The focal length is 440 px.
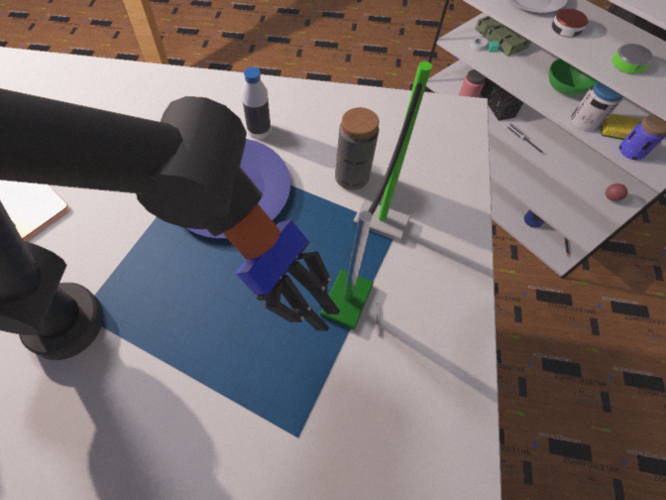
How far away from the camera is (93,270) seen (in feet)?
2.415

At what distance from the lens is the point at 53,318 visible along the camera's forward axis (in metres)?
0.601

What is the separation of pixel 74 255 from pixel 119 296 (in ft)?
0.416

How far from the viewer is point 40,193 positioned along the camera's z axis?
793 mm

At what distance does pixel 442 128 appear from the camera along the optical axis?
940 millimetres

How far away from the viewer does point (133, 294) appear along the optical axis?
719mm

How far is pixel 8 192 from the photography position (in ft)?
2.593

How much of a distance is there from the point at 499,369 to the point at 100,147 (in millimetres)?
1510

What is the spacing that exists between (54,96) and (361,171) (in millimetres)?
727

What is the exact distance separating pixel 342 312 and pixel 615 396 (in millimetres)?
1290

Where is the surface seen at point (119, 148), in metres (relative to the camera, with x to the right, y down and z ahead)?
(-0.184, -0.088, 0.362)

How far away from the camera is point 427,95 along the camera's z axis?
98.6 centimetres

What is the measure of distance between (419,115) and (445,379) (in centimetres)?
55.3

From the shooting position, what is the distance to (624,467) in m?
1.438

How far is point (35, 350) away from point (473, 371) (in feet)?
2.205

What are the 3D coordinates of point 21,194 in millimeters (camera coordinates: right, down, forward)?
(-602, -107, 790)

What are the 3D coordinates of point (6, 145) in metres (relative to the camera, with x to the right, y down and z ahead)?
(-0.244, -0.078, 0.304)

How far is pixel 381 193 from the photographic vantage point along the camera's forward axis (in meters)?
0.579
